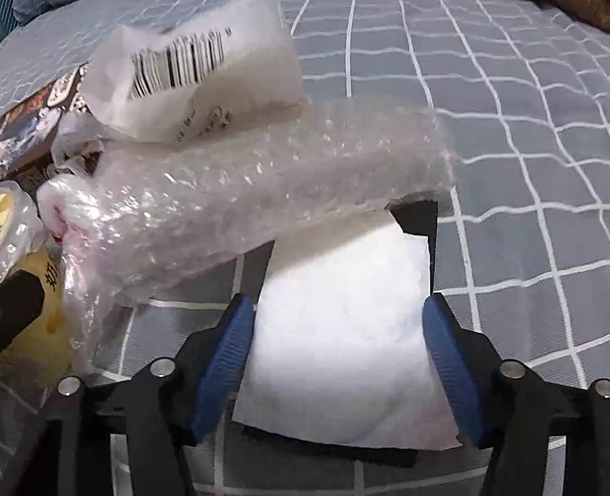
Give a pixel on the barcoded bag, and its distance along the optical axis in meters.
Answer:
(200,72), 0.090 meters

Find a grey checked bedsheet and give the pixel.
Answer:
(583, 166)

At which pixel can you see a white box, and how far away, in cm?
(350, 339), 11.7 cm

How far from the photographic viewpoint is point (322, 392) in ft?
0.355

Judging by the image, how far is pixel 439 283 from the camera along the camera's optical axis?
13.3 cm

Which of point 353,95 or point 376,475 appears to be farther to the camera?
point 353,95

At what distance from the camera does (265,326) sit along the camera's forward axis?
123mm

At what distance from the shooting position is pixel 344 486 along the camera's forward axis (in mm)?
97

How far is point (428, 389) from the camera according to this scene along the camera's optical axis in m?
0.104

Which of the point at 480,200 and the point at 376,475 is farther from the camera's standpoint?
the point at 480,200

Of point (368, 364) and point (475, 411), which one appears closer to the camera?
point (475, 411)

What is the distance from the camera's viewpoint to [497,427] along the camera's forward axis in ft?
0.191

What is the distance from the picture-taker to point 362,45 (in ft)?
0.740

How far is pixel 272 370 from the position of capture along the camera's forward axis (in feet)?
0.375

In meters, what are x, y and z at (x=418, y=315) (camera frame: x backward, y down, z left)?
(-0.118, 0.025, -0.041)

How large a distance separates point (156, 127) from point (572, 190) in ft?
0.663

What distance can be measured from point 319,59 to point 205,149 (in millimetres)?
161

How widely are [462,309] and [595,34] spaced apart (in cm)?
40.3

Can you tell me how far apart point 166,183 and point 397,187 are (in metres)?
0.083

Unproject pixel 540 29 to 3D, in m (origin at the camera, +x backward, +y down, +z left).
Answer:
(-0.236, -0.222, -0.239)
